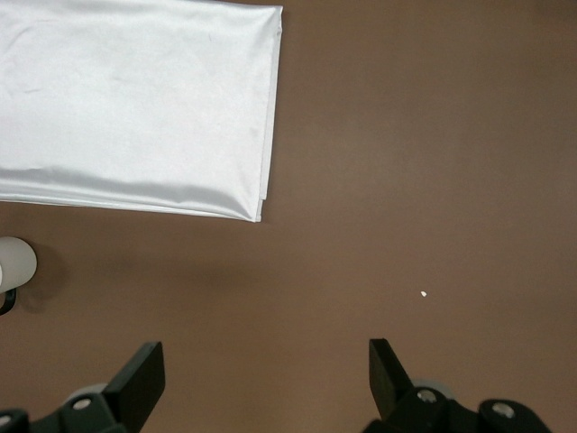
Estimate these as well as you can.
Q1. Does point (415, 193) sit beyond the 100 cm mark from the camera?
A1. No

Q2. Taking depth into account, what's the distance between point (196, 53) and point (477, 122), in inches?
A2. About 19.1 in

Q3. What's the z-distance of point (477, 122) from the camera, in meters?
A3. About 0.591 m

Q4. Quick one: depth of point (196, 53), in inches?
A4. About 22.4 in

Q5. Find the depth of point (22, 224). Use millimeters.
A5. About 588 mm

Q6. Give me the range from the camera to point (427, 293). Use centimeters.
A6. About 61.4 cm

